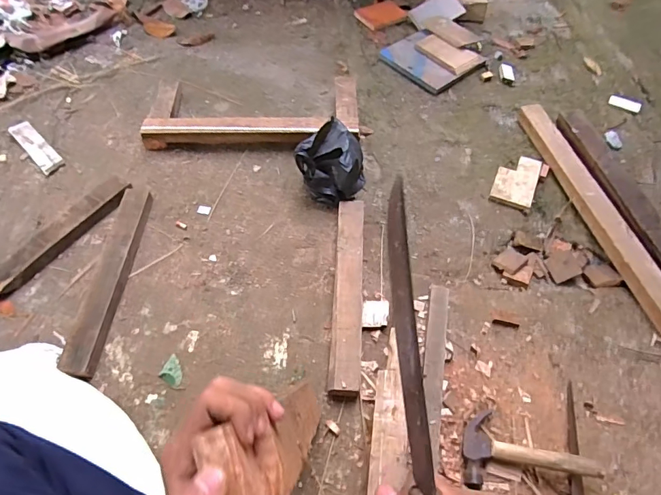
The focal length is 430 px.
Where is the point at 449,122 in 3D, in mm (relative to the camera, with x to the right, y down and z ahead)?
(336, -353, 1216)

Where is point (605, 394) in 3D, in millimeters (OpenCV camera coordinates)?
(520, 277, 812)

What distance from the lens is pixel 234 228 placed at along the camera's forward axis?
1.042 meters

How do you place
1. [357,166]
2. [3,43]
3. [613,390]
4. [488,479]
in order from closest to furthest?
[488,479] < [613,390] < [357,166] < [3,43]

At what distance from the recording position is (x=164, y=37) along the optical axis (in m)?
1.490

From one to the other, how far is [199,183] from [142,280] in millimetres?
299

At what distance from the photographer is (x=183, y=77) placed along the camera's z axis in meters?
1.320

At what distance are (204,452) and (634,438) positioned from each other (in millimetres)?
841

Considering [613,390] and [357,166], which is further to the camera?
[357,166]

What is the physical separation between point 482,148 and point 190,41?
3.448 feet

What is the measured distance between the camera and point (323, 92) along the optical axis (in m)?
1.328

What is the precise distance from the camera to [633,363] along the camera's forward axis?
2.770ft

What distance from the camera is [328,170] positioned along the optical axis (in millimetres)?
1017

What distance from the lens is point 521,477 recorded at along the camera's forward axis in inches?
28.84

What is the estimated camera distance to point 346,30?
1461 mm

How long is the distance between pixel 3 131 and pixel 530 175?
1.448 m

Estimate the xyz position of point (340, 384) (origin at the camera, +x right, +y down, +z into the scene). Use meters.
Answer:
(0.018, 0.251, 0.788)

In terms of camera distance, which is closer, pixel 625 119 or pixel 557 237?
pixel 557 237

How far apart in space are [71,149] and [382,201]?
86.8cm

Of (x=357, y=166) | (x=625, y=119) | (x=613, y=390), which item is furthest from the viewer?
(x=625, y=119)

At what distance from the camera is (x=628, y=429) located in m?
0.780

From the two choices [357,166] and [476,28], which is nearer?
[357,166]

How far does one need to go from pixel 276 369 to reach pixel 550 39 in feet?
4.517
